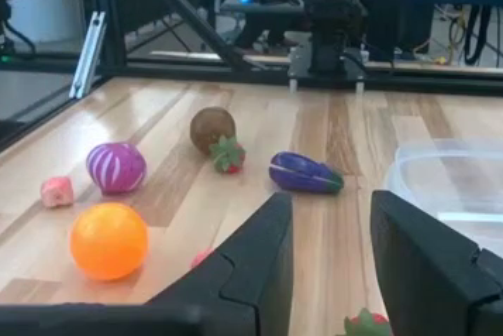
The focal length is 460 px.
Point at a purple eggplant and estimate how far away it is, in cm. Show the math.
Location: (297, 174)
Edges: (269, 169), (341, 176)
Span in the image = sqrt((341 - 269)^2 + (176 - 169)^2) = 72 px
Real span ≈ 7.0 cm
Depth = focal length * real span / span in the image = 460 * 7.0 / 72 = 44.7 cm
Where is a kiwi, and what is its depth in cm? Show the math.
Location: (213, 126)
Edges: (192, 141), (229, 114)
Span in the image = sqrt((229 - 192)^2 + (141 - 114)^2) = 46 px
Real span ≈ 5.1 cm
Depth = focal length * real span / span in the image = 460 * 5.1 / 46 = 51.0 cm
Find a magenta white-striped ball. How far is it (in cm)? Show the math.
Location: (116, 163)
Edges: (88, 168), (145, 168)
Span in the image = 145 - 88 = 57 px
Real span ≈ 5.1 cm
Depth = focal length * real span / span in the image = 460 * 5.1 / 57 = 41.2 cm
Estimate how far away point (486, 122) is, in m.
0.632
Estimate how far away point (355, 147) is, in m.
0.545
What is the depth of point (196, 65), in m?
0.783
